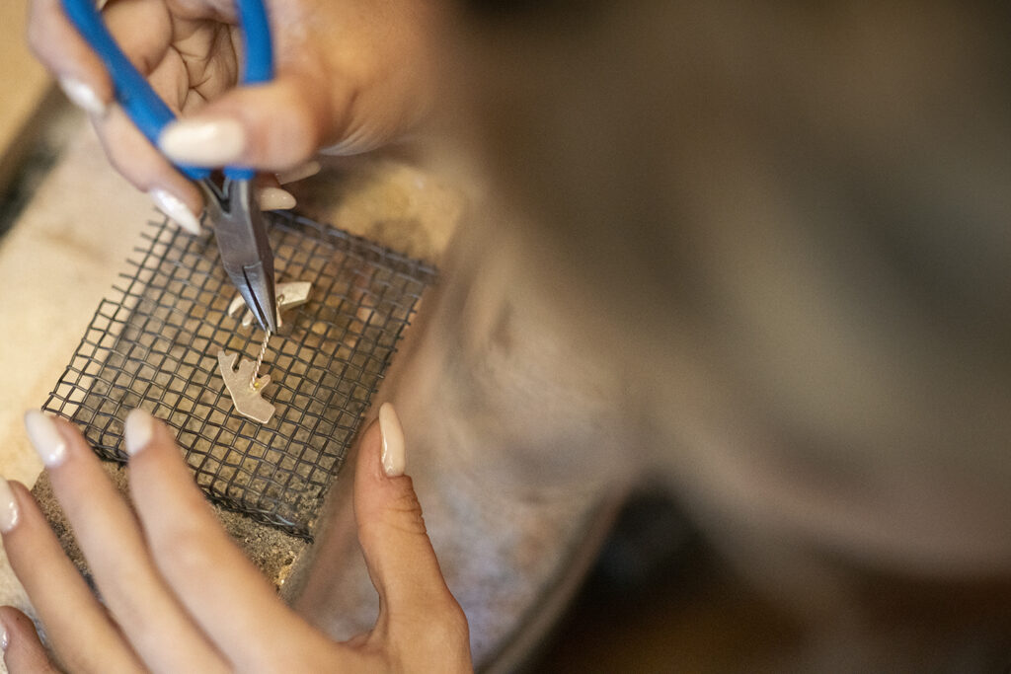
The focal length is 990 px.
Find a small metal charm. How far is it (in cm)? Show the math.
Position in the image: (283, 300)
Endpoints: (228, 314), (311, 289)
Size in pixels = √((311 − 228)² + (314 − 289)²) = 87 px
True size ≈ 2.2 cm
Depth = focal length × true size / size in pixels = 990 × 2.2 / 87 = 25.0 cm
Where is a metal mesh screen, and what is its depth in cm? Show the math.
Position in the image: (298, 362)
Endpoints: (43, 408), (408, 323)
Size in pixels = √((408 − 43)² + (408 − 323)²) = 375 px
True size ≈ 9.3 cm
Depth = focal length × true size / size in pixels = 990 × 9.3 / 375 = 24.6 cm
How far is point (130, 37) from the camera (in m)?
0.231
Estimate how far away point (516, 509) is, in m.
0.286
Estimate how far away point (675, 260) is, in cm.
28.5
